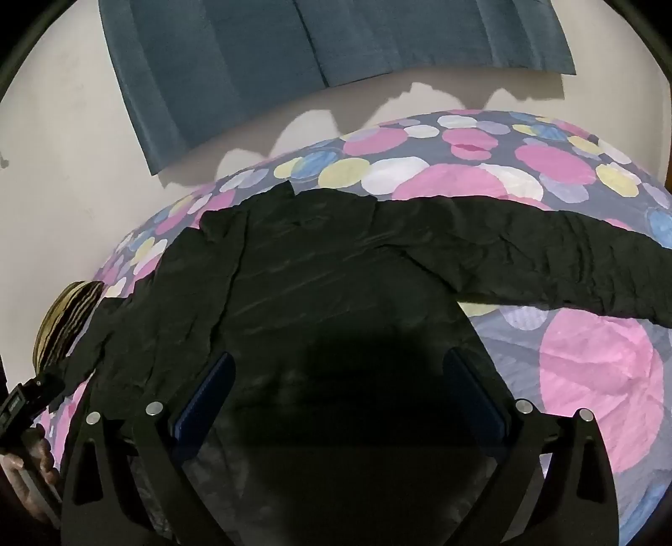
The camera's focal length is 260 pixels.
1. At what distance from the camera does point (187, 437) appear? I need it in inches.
2.4 inches
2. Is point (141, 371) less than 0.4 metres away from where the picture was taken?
yes
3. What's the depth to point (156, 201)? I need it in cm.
79.0 centimetres
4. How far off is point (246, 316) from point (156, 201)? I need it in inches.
35.7 inches
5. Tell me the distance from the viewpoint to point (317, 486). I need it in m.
0.111 metres
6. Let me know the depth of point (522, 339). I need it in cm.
15.9 centimetres
